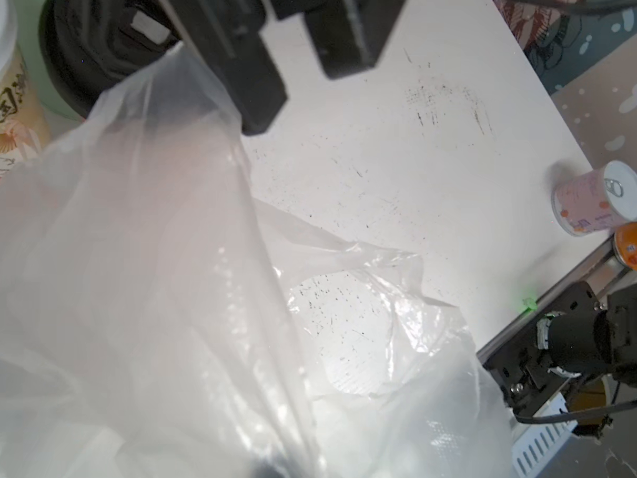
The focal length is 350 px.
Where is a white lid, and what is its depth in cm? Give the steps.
Location: (624, 186)
Edge pixels: (613, 161), (635, 220)
Apparent size = sqrt((635 - 613)^2 + (220 - 161)^2) = 63 px
Real size: about 7.5 cm
Depth = focal length * real size / apparent size = 350 * 7.5 / 63 = 41.7 cm
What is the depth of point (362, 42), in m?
0.085
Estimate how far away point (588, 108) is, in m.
0.554
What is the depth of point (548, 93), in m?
0.593
